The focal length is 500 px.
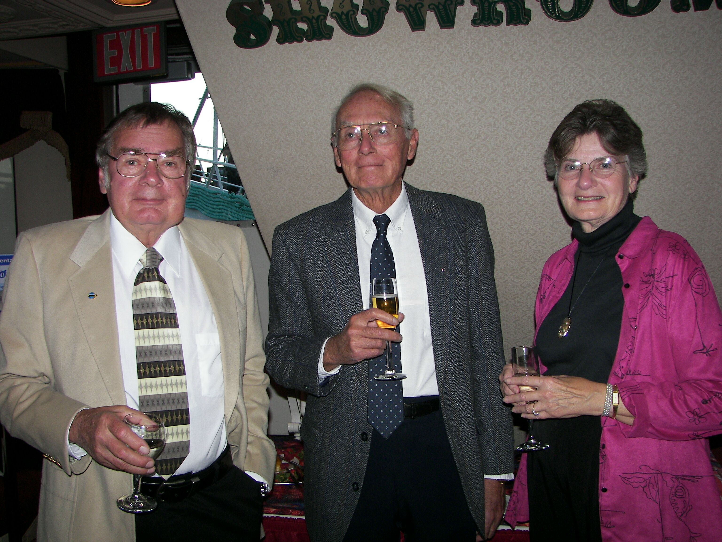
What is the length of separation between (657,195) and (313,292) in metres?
1.94

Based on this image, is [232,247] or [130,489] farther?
[232,247]

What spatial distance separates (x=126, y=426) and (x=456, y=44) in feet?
7.11

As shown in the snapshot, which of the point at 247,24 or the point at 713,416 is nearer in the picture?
the point at 713,416

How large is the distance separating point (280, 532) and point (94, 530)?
167 centimetres

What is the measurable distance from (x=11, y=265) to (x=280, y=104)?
158 centimetres

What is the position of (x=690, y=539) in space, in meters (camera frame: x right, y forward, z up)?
(1.01, 1.52, -0.82)

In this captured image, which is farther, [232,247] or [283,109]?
[283,109]

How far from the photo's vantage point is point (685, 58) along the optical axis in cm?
225

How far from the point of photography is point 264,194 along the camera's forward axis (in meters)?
3.10

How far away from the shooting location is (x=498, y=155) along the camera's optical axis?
2703 mm

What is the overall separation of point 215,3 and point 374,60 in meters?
0.83

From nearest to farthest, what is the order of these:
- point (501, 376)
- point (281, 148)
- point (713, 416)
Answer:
point (713, 416), point (501, 376), point (281, 148)

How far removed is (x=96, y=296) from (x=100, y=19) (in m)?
3.53

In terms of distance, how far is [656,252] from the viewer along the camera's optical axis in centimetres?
162

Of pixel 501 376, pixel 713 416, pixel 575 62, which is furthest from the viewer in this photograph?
pixel 575 62

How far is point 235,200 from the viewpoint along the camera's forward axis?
421 centimetres

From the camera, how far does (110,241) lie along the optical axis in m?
1.72

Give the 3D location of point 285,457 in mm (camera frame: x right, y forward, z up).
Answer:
(-563, 3686, -1385)

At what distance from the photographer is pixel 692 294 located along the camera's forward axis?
1.53 meters

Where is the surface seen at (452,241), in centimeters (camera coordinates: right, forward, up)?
(36, 194, 11)

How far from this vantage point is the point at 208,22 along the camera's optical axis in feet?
8.34

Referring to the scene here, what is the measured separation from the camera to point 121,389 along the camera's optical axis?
1.54m
